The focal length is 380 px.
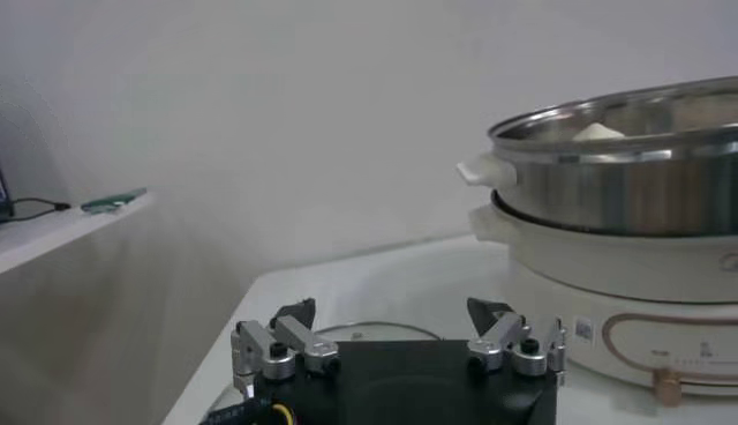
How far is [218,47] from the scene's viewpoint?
2.042 feet

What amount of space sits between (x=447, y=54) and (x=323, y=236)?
1.264 feet

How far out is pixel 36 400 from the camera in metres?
0.840

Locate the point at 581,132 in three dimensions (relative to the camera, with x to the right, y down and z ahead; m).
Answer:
(0.240, -0.096, 0.432)

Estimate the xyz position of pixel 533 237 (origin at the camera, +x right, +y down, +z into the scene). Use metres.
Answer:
(0.143, 0.019, 0.336)

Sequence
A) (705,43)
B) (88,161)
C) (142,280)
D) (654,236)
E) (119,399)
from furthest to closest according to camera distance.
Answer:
(119,399) → (142,280) → (88,161) → (705,43) → (654,236)

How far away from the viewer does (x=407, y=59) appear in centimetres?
62.3

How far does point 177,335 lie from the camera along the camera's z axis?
0.791 metres

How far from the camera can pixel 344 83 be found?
0.637 meters

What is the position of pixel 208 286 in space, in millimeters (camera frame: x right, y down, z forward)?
(-330, 141, 756)

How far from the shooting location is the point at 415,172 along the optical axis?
2.236ft

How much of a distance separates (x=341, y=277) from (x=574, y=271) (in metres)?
0.403

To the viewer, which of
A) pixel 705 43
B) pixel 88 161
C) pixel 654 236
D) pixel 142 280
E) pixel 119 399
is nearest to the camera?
pixel 654 236

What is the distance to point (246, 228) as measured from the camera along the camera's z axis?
71.8cm

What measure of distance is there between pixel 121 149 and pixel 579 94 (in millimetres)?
807

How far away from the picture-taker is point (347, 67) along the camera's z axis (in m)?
0.629

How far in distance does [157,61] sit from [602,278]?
70.9cm

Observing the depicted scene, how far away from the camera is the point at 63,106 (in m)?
0.655

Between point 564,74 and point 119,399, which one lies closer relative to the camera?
point 564,74

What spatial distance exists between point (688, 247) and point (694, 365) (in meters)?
0.097

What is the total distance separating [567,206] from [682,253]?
79 millimetres

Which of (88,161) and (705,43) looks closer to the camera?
(705,43)

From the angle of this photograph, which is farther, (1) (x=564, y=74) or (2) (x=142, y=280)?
(2) (x=142, y=280)
